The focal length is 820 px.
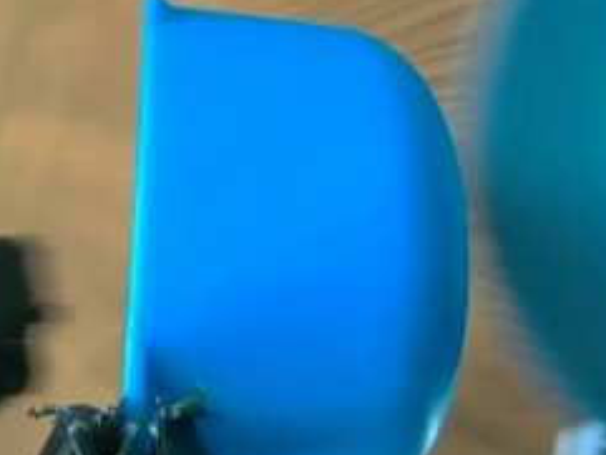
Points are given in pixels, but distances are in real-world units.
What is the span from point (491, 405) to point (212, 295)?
0.240 m

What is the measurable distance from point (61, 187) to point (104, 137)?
7.2 cm

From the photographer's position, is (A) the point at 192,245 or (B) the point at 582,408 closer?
(A) the point at 192,245

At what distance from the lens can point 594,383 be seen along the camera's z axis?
185 mm

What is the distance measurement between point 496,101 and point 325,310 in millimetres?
129

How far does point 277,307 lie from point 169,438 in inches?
0.87

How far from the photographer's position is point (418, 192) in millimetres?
108

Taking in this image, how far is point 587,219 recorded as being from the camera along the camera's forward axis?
0.220 m

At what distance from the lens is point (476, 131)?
0.213m

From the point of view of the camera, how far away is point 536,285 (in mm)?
202

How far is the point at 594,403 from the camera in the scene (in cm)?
17.9

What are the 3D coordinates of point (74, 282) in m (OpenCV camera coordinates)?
(-0.170, 0.042, 0.592)

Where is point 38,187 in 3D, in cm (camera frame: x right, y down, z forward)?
(-22.9, -3.4, 68.4)

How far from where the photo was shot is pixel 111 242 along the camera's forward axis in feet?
1.839

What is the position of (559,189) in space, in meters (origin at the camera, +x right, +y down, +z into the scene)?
(0.062, -0.010, 0.218)

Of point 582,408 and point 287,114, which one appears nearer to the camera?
point 287,114

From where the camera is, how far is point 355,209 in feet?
0.341

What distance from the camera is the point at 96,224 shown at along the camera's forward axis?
0.588 m

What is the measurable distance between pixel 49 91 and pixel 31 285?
1.992 feet

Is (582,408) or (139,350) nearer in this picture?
(139,350)

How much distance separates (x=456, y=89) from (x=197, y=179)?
276mm
